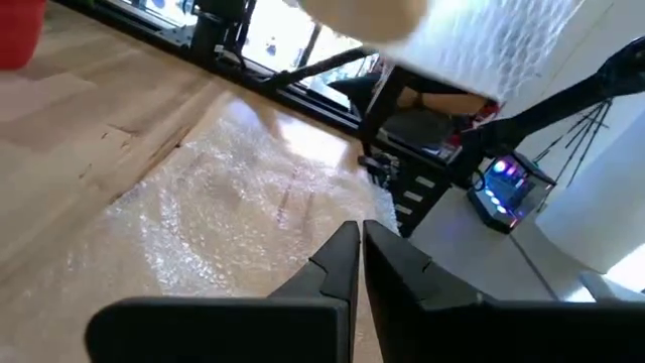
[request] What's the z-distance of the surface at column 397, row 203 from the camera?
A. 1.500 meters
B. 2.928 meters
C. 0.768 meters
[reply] C. 0.768 meters
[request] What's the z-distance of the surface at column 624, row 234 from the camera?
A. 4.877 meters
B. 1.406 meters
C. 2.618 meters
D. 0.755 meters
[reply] C. 2.618 meters
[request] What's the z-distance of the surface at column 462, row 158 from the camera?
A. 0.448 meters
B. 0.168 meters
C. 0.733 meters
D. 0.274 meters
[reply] C. 0.733 meters
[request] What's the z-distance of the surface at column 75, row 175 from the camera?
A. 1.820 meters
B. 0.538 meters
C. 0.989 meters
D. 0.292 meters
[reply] D. 0.292 meters
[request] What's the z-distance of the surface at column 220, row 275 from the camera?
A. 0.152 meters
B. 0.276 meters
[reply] B. 0.276 meters
